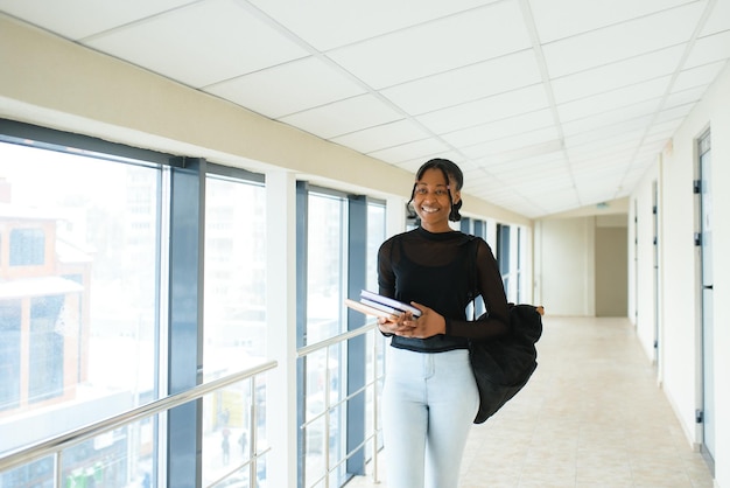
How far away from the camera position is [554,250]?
1031 cm

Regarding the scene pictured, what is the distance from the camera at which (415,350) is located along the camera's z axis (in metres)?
1.26

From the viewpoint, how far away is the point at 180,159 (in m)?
1.82

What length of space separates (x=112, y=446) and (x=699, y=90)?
2.66 metres

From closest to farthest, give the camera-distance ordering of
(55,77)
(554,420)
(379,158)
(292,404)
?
1. (55,77)
2. (292,404)
3. (379,158)
4. (554,420)

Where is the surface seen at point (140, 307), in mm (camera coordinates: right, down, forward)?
(-626, 177, 1761)

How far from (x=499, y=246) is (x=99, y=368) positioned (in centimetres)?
667

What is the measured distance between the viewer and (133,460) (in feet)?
5.65

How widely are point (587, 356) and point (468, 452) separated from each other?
3.26m

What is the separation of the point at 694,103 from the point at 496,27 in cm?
200

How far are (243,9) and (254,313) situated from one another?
1.31 meters

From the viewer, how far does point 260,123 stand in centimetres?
185

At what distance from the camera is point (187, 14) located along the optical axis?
1117mm

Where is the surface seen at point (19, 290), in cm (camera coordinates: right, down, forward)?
(-75, 10, 136)

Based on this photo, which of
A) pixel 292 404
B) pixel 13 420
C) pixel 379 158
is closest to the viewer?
pixel 13 420

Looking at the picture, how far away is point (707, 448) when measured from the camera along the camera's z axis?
9.93ft

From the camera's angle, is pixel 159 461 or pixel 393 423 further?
pixel 159 461

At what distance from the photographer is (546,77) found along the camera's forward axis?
2018 millimetres

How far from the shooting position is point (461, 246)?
131 centimetres

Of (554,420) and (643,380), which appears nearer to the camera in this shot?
(554,420)

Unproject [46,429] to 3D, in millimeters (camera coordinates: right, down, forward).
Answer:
(-724, 419, 1434)

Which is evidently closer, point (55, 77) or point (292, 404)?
point (55, 77)

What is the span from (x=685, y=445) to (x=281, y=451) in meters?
2.25
